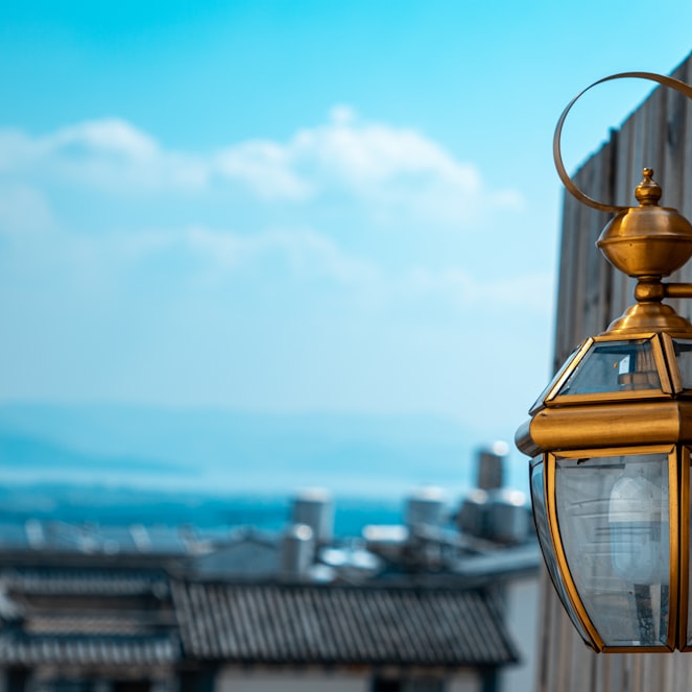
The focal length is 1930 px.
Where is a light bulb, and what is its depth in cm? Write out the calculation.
Pixel: (639, 527)
Edges: (635, 462), (643, 583)
Apparent size = sqrt((643 - 635)^2 + (583 - 462)^2) = 121 px
Real size: about 7.9 cm
Distance from the camera = focal length * real size / apparent size = 1930 * 7.9 / 121 = 126.0 cm
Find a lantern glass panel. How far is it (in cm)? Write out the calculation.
Pixel: (618, 544)
Edges: (605, 456), (635, 646)
Apparent size = sqrt((635 - 605)^2 + (646 - 456)^2) = 192 px
Real size: about 12.7 cm
Distance from the camera = focal length * real size / apparent size = 1930 * 12.7 / 192 = 127.7 cm
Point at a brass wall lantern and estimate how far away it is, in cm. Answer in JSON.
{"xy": [679, 431], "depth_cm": 123.4}
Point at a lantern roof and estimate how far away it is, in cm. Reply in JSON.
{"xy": [654, 371], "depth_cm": 127.2}
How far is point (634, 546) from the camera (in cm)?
126.4
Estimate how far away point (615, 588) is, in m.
1.275
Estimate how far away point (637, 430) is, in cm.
124.6
